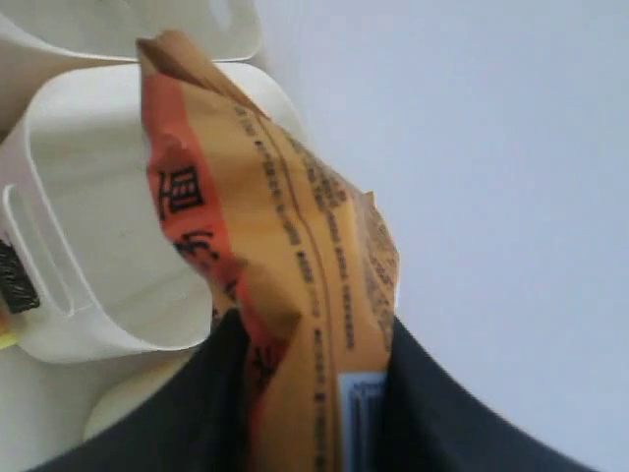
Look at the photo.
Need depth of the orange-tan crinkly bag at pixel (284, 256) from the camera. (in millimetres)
Approximately 80 millimetres.

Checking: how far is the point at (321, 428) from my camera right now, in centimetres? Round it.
The point at (321, 428) sits about 7 centimetres away.

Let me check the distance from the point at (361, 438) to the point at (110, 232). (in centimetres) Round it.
39 centimetres or so.

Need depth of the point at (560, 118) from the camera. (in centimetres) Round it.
The camera is 34 centimetres from the point at (560, 118).

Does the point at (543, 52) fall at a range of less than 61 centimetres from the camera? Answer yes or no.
yes

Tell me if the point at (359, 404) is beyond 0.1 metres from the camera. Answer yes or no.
no

